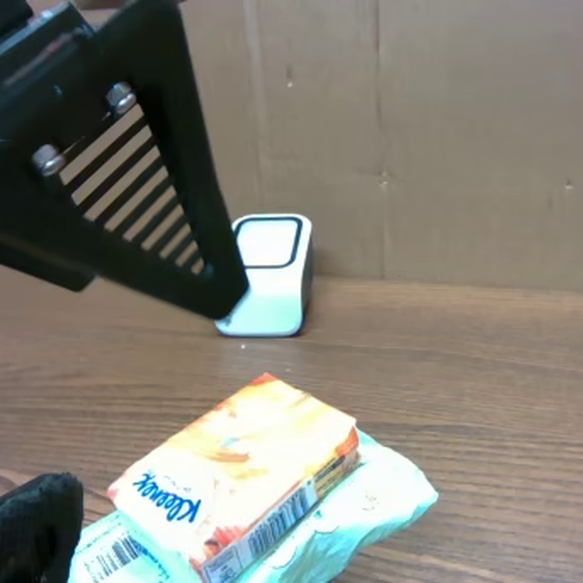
For alignment with the barcode at (293, 509), the direction of travel is left.
For alignment with the orange tissue pack, the direction of travel is left.
In the tool frame, the up-or-down offset from the tool line to the barcode at (293, 509) is 6 cm down.
